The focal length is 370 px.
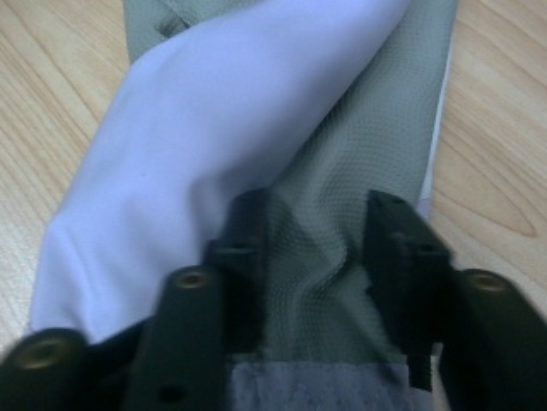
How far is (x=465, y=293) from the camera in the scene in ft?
0.207

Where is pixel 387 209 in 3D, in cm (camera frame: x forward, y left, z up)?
(8.5, -2.6, -0.1)

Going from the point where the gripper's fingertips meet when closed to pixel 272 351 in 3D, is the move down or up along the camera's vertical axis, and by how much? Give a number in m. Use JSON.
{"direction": "down", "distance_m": 0.026}

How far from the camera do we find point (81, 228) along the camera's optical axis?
0.246 ft

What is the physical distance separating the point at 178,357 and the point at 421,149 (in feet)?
0.268

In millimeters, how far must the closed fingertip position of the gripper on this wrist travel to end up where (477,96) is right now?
83

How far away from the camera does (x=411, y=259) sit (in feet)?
0.225

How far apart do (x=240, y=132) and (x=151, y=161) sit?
1.9 centimetres

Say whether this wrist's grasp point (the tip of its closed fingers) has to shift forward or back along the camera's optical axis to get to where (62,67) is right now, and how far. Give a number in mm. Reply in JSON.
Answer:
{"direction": "forward", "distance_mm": 24}

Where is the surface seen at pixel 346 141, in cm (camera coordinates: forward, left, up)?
(9.4, -1.9, 1.6)

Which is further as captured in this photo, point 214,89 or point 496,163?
point 496,163

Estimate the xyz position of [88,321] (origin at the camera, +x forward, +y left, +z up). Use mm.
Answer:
(75, 37, -23)

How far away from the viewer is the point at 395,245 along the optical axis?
0.242 ft

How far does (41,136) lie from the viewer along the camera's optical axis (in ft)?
0.421

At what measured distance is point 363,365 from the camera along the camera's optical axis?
83mm

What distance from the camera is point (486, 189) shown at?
0.125 metres

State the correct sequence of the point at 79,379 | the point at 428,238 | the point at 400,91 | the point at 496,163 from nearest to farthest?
the point at 79,379
the point at 428,238
the point at 400,91
the point at 496,163

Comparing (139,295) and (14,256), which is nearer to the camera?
(139,295)

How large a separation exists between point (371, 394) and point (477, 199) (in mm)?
77

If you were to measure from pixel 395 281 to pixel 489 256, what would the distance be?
0.065 meters

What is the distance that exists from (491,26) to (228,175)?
0.134 metres

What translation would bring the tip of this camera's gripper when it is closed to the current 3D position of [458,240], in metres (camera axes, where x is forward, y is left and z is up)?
(0.007, -0.050, -0.005)

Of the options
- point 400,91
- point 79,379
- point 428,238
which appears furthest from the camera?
point 400,91

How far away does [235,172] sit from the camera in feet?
0.264

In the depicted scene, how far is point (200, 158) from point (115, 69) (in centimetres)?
8.6

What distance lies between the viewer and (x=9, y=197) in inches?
4.79

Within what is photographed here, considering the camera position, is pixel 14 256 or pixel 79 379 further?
pixel 14 256
